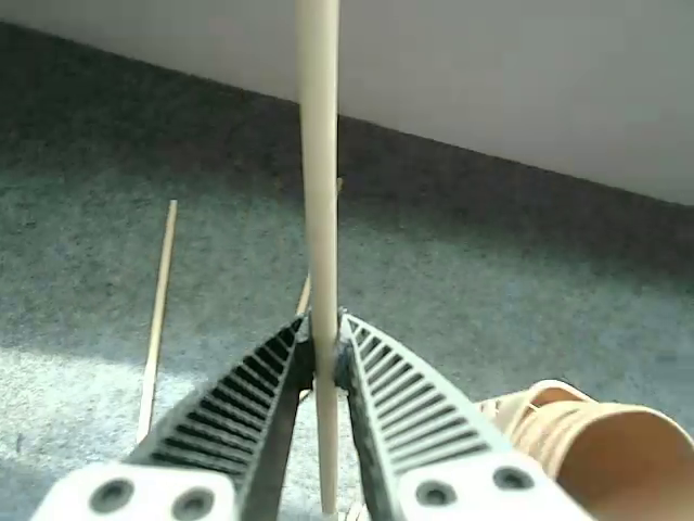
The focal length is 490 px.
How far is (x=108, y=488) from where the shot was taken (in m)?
0.073

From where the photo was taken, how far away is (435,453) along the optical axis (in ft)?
0.282

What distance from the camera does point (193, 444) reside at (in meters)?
0.086

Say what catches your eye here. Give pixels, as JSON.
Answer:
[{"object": "single stick", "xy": [317, 162]}]

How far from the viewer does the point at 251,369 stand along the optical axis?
10.9cm

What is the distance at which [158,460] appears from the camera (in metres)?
0.082

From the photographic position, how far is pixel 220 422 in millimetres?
91

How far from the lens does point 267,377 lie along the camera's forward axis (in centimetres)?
11.0

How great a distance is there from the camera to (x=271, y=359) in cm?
11.5
